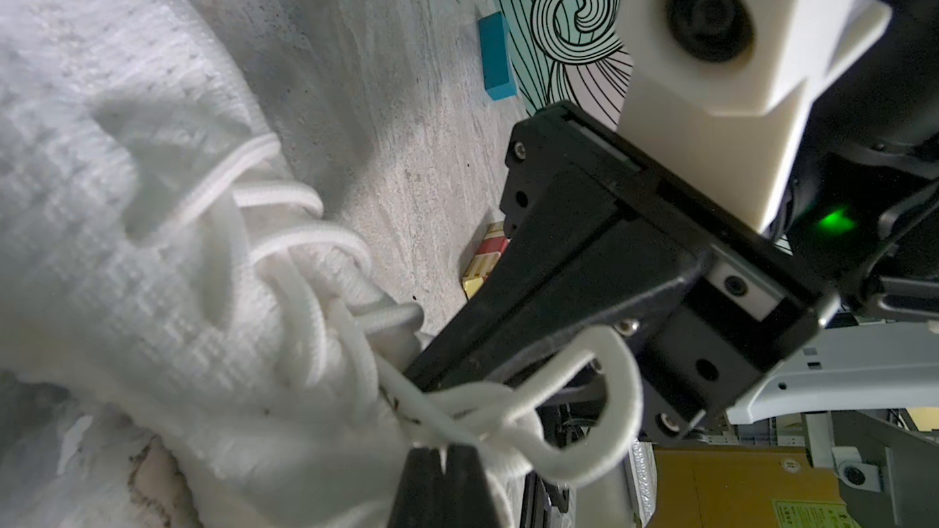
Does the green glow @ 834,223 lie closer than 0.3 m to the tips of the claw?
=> yes
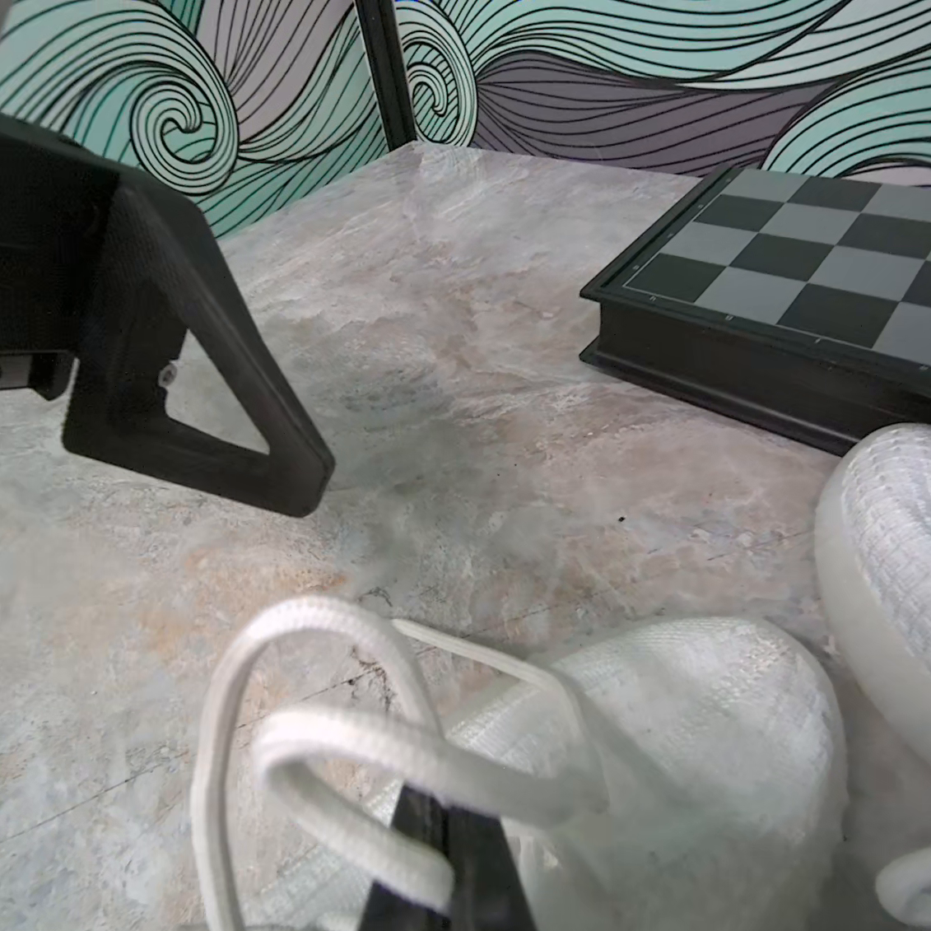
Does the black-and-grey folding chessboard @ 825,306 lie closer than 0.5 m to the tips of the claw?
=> yes
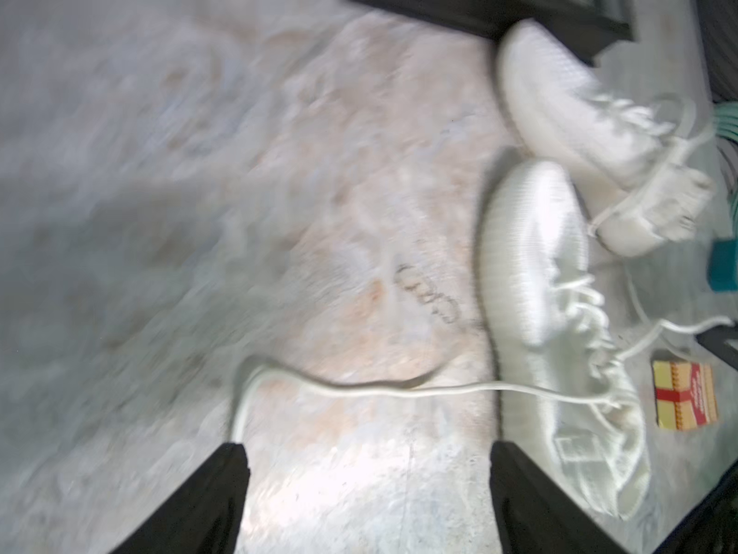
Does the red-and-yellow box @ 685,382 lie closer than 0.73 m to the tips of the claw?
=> yes
